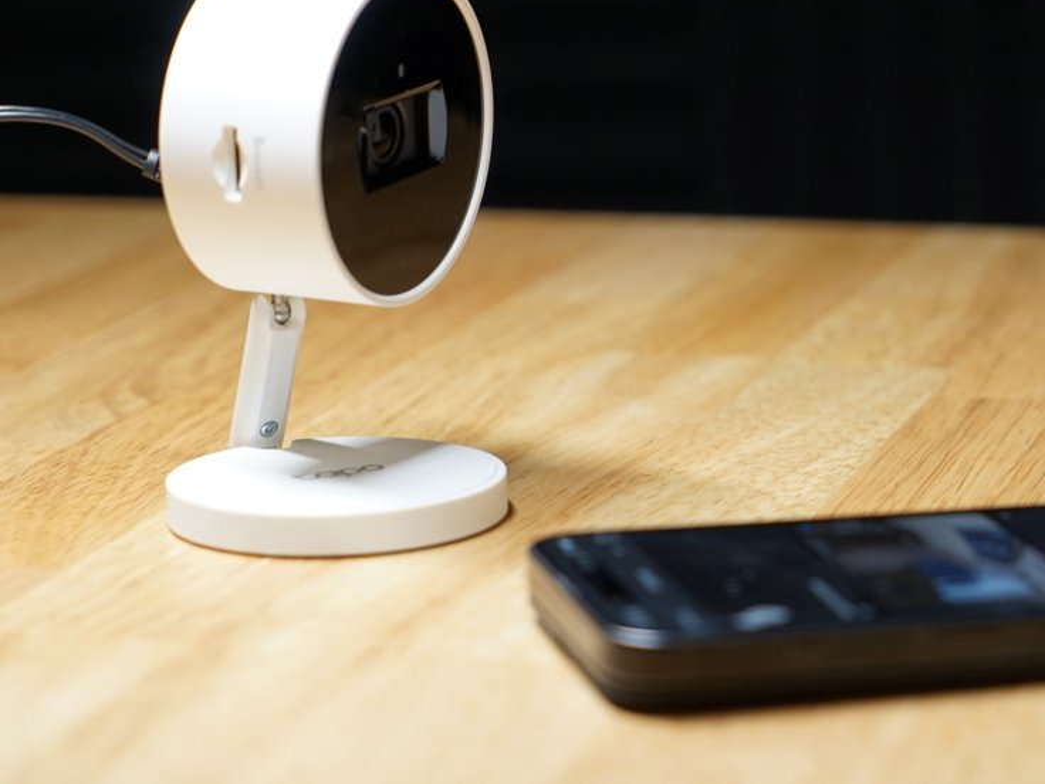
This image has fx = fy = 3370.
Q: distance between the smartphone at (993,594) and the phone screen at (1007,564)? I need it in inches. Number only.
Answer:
0.6
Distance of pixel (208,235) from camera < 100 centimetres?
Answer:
Yes.
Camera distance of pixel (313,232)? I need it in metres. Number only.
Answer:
0.580
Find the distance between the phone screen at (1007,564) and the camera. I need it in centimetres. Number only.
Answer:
54.6
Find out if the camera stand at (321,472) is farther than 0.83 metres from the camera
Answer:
No.
